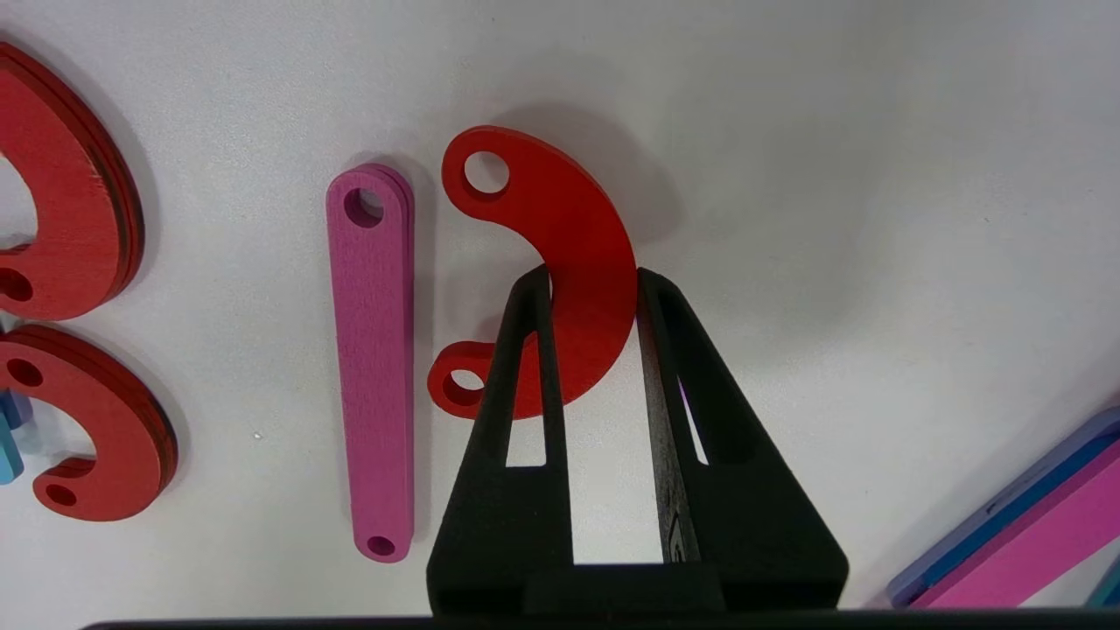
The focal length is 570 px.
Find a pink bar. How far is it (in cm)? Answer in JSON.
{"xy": [375, 349], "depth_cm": 14.4}
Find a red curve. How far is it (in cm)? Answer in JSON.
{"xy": [568, 263], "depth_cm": 12.1}
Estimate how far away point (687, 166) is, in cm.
12.2
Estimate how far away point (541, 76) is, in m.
0.117
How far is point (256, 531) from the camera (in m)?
0.192
